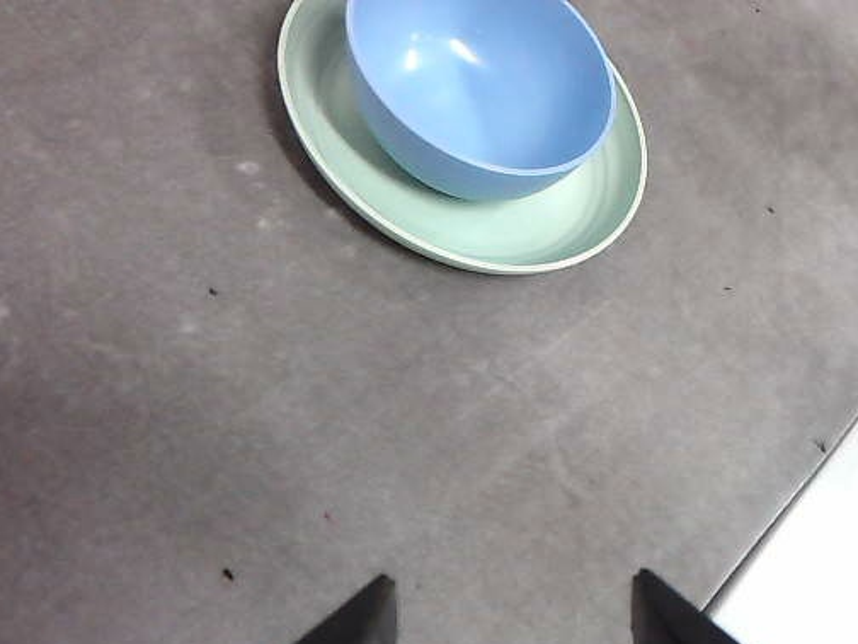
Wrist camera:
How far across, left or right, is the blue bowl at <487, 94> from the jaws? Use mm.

left: 17

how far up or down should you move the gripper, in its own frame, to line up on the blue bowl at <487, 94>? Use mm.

up: 84

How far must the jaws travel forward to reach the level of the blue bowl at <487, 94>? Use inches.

14.2

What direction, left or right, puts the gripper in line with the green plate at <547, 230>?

right

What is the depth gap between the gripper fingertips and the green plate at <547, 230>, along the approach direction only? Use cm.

32.1

